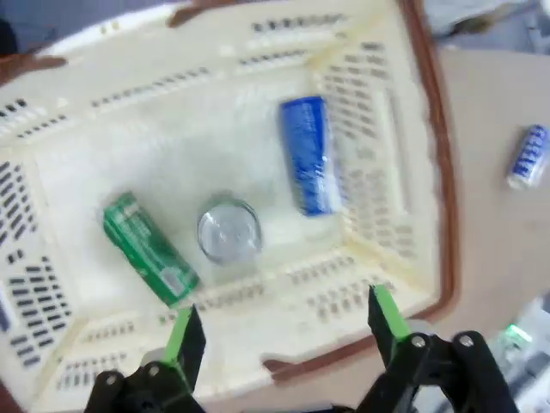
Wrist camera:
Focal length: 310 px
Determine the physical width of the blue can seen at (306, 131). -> 4.9cm
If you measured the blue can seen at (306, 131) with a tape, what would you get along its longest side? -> 12.7cm
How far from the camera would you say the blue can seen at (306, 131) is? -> 32.0cm
